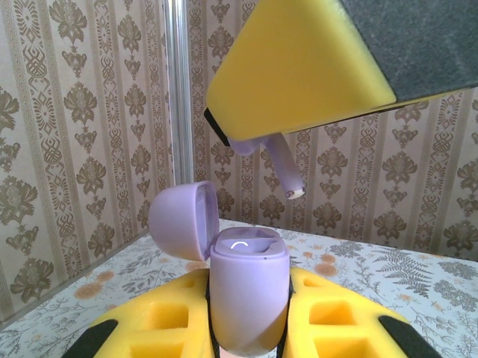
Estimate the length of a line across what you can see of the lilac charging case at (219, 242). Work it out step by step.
Actual size ≈ 4.3 cm
Edges: (183, 185), (280, 338)
Size in pixels = √((280 − 183)² + (338 − 185)²) = 181 px
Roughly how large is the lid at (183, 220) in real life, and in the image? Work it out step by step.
Actual size ≈ 1.9 cm
Edges: (183, 184), (183, 258)
Size in pixels = 258 − 184 = 74 px
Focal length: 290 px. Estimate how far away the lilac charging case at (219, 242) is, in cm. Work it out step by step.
Depth = focal length × actual size ÷ size in pixels = 290 × 4.3 ÷ 181 = 6.9 cm
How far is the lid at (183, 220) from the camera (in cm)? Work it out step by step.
Depth = focal length × actual size ÷ size in pixels = 290 × 1.9 ÷ 74 = 7.4 cm
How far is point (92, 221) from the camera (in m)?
0.567
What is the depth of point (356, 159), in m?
0.655
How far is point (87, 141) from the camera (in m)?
0.537
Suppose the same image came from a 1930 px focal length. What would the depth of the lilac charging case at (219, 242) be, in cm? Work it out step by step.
Depth = focal length × actual size ÷ size in pixels = 1930 × 4.3 ÷ 181 = 45.9 cm
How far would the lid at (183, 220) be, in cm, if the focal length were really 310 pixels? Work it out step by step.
Depth = focal length × actual size ÷ size in pixels = 310 × 1.9 ÷ 74 = 8.0 cm
